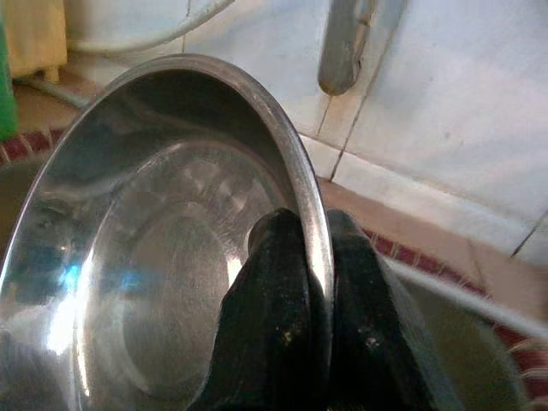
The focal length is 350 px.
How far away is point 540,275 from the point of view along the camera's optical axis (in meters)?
0.319

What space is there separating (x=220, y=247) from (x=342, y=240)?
72 millimetres

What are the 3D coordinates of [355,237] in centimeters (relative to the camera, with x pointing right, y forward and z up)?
(1.7, 7.3, -0.8)

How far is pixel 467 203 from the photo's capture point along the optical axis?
325mm

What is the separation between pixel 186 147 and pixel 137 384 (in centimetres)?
10.2

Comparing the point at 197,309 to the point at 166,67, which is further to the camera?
the point at 197,309

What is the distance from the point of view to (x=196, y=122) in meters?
0.135

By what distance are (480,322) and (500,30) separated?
0.222 metres

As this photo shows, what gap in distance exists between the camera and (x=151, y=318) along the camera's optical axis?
149mm

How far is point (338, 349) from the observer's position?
0.200 ft

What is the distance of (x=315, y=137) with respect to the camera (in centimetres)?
34.3

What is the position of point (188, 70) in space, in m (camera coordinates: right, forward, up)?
(-0.026, 0.107, 0.041)

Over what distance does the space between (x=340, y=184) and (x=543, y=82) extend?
184mm

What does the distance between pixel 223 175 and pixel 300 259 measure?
78 mm

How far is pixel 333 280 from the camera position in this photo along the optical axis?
0.066 m

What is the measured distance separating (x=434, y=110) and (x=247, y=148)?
0.239 meters

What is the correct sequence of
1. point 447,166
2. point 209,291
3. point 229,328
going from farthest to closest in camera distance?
point 447,166 → point 209,291 → point 229,328

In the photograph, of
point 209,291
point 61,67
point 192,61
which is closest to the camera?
point 192,61

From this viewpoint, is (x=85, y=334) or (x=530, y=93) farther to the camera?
(x=530, y=93)

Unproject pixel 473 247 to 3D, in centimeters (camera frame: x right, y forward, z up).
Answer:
(19.1, 32.8, -4.5)

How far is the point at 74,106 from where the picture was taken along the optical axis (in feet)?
1.070

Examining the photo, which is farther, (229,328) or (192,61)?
(192,61)

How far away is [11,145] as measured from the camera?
0.261 metres
